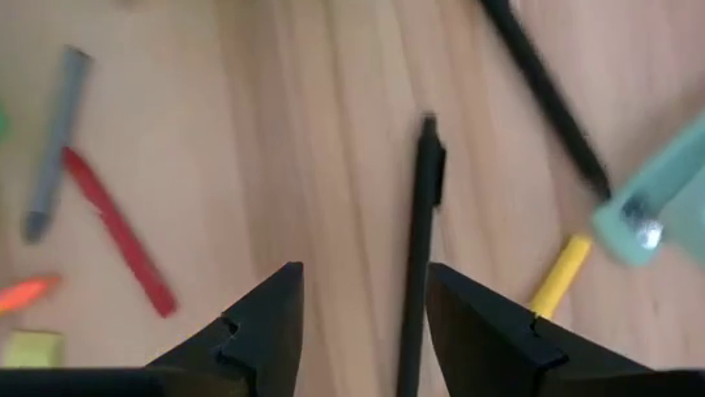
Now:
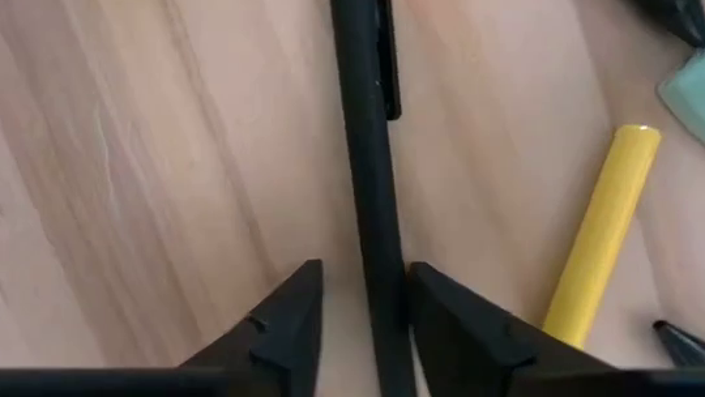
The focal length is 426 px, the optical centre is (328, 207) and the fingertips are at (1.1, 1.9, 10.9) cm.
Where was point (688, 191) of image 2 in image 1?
[599, 278]
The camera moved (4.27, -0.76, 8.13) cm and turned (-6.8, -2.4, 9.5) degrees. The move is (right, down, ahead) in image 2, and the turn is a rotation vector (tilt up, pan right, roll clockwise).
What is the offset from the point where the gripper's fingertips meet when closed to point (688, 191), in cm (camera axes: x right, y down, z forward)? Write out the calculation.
In image 1: (599, 278)
Lens distortion: small
Without the rotation = (599, 278) rotated by (6.8, 2.4, -9.5) degrees = (627, 180)
Parallax in x = 627 - 688 = -61 px
Pixels from centre = 627 - 328 = 299 px
Depth = (focal length × move right - pixels from centre × move ahead) / parallax = (426 × 4.27 - 299 × 8.13) / (-61) = (1819.02 - 2430.87) / (-61) = -611.85 / (-61) = 10.0 cm
Right of the camera ≈ 8.6 cm
Down from the camera ≈ -0.4 cm
Offset = (right, down, depth) - fingertips = (8.6, -0.4, 10.0) - (1.1, 1.9, 10.9) = (7.5, -2.3, -0.9) cm
Would the fingertips close on that exact spot? no
